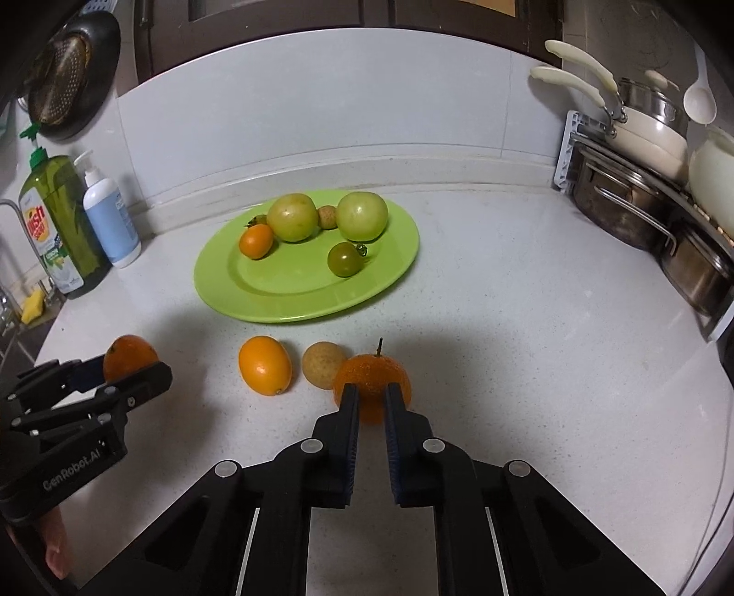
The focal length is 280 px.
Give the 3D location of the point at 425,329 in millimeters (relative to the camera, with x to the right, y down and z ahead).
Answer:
(39, 10, 202)

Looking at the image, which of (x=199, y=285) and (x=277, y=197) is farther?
(x=277, y=197)

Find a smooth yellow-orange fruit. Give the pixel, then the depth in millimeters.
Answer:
(264, 364), 152 millimeters

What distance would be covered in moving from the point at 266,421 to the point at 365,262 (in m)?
0.154

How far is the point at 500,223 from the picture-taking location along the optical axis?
315 millimetres

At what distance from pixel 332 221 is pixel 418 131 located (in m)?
0.214

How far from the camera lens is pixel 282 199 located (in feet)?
0.833

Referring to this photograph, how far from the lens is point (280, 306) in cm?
20.0

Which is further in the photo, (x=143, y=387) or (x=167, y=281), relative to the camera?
(x=167, y=281)

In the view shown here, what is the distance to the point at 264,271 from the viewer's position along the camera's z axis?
0.248 m

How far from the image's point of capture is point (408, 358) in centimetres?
18.5

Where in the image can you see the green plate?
(284, 302)

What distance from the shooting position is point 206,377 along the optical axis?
0.176 m

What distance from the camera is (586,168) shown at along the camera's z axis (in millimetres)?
310

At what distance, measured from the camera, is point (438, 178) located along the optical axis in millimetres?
394

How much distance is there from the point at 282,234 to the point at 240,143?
19.1 cm

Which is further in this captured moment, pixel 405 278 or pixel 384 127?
pixel 384 127

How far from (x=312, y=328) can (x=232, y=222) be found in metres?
0.191

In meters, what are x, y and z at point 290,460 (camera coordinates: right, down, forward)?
(-0.022, 0.040, 0.069)

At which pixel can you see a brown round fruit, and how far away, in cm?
[323, 364], 15.6 cm

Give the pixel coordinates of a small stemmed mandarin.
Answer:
(372, 366)
